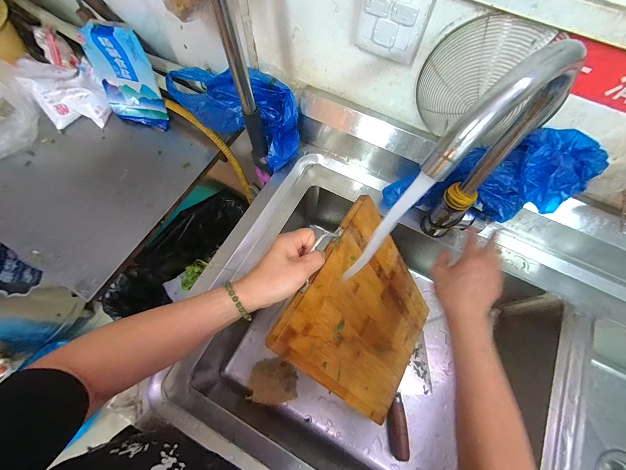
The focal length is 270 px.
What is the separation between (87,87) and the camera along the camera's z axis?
1.802ft

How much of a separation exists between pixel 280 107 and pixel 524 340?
62.7 centimetres

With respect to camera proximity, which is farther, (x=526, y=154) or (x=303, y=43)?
(x=303, y=43)

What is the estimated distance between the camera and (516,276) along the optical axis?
19.36 inches

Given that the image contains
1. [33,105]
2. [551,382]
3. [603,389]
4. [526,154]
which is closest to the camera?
[526,154]

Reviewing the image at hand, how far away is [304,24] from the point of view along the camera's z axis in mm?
419

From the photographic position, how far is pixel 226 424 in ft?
1.257

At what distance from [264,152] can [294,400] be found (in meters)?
0.498

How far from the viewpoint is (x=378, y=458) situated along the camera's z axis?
511 mm

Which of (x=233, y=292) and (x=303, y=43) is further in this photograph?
(x=303, y=43)

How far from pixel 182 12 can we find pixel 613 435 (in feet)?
3.742

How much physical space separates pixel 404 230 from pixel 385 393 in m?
0.331

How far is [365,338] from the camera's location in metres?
0.438

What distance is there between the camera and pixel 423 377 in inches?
22.08

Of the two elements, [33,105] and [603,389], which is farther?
[603,389]

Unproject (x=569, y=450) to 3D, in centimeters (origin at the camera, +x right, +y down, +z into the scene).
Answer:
(36.6, 30.8, 38.1)

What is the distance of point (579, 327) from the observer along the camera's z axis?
0.447 m

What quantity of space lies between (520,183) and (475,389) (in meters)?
0.277

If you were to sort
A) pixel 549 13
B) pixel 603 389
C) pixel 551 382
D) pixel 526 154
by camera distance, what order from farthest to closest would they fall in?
pixel 603 389 → pixel 551 382 → pixel 526 154 → pixel 549 13

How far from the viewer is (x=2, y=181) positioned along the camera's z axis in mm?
530

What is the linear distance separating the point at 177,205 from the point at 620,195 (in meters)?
0.730

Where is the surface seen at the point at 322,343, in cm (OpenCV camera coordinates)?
(1.3, 14.8, 36.4)

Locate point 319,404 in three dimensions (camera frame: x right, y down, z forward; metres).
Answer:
(0.013, 0.344, 0.542)
